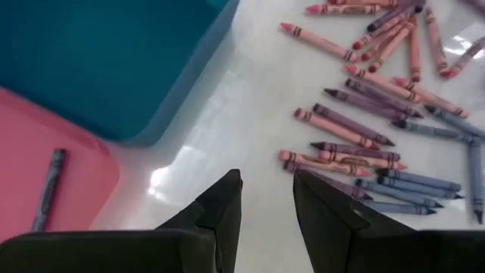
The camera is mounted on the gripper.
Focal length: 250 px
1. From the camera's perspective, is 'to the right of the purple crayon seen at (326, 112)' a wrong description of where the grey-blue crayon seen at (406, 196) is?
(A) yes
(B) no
B
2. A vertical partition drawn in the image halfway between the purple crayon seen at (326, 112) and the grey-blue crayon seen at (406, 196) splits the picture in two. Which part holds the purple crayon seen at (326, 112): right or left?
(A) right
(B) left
B
